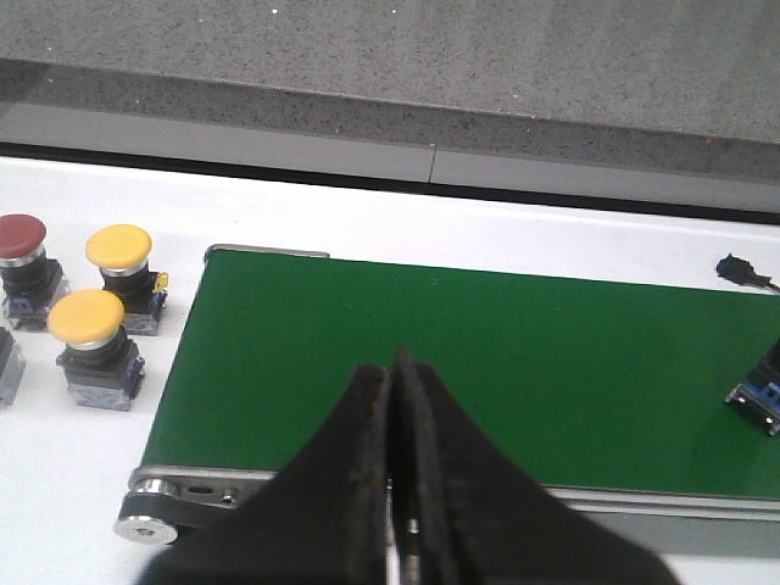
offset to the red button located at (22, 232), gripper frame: 222 mm to the left / 38 mm down / 261 mm forward
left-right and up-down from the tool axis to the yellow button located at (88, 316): 163 mm to the left / 70 mm down
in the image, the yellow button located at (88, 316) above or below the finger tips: Above
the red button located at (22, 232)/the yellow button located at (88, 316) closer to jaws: The yellow button
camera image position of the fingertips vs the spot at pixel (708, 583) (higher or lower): Higher
